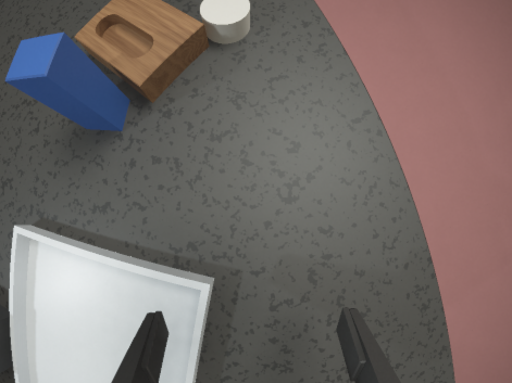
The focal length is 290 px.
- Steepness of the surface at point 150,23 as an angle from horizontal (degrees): 0
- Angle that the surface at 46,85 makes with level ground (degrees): 90
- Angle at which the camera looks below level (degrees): 84
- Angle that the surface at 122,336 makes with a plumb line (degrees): 90
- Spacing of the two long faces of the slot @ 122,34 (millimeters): 17
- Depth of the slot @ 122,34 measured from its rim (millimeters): 11
